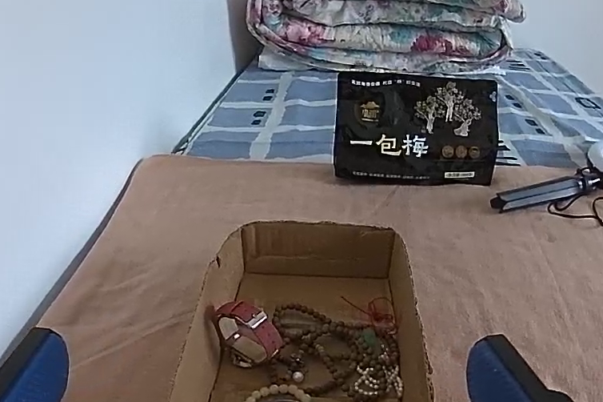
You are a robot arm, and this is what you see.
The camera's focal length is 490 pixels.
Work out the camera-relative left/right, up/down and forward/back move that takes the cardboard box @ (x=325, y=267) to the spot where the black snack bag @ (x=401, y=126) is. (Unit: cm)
right 12.6; up 17.0; forward 15.3
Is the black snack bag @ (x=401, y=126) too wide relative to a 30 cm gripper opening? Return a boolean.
false
